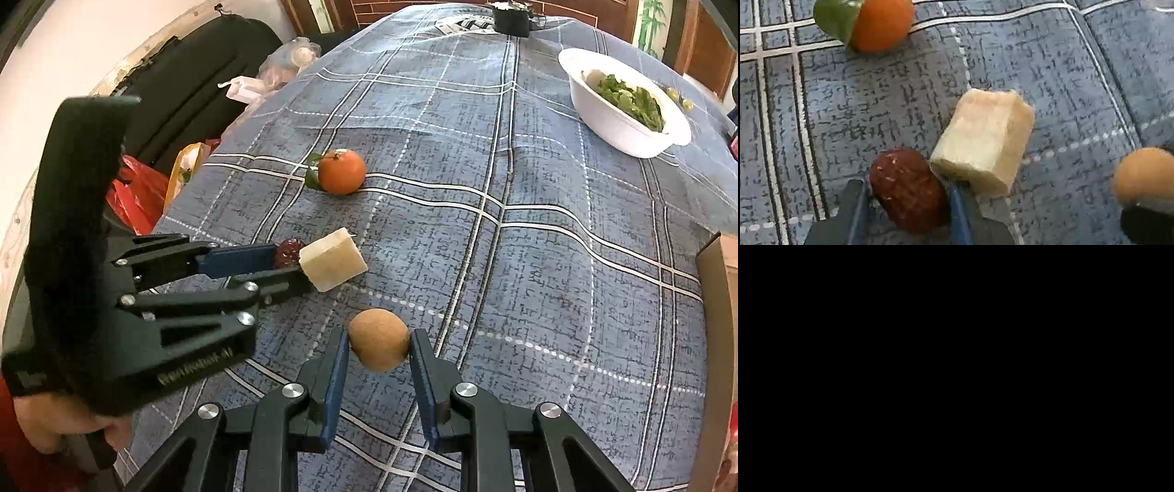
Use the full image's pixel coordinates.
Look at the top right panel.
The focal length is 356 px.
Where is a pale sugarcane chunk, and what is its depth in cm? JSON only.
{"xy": [985, 140], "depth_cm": 11.6}
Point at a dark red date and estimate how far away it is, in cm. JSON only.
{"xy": [906, 197], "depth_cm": 11.5}
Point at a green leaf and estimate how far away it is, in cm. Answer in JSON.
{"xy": [840, 13], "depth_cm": 12.6}
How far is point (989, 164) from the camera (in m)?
0.11
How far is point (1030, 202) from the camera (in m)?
0.13
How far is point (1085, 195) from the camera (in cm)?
13.4
